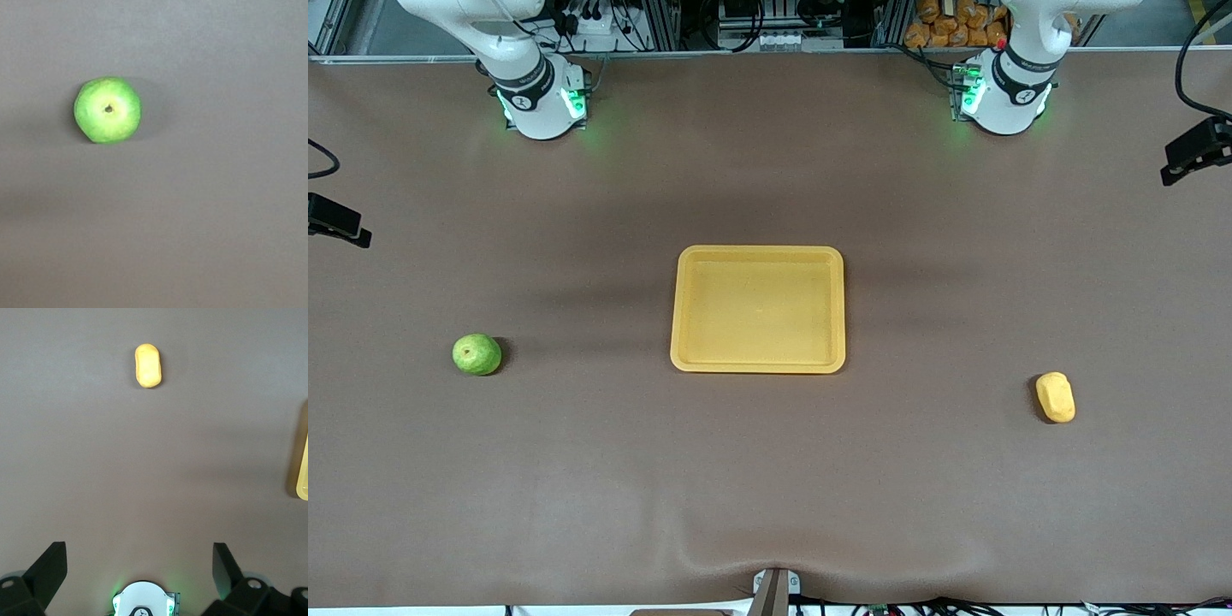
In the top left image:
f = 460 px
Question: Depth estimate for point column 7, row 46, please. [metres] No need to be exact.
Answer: 0.53

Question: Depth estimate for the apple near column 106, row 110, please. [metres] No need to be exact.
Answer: 0.50

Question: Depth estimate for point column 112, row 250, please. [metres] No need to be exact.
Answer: 0.60

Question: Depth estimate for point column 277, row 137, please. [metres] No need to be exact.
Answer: 0.59

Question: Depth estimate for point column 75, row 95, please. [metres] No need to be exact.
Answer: 0.55

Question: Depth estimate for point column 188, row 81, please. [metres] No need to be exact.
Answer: 0.57

